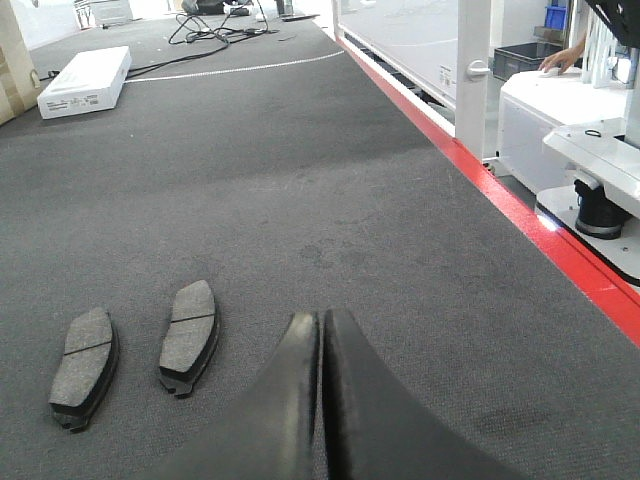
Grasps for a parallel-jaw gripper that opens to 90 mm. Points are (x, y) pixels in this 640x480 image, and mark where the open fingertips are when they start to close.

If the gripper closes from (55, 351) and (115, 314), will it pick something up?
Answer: Yes

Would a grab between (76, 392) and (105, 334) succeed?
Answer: No

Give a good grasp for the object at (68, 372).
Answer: [[49, 371], [133, 350]]

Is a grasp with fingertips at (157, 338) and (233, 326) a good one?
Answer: Yes

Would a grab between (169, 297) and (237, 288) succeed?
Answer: No

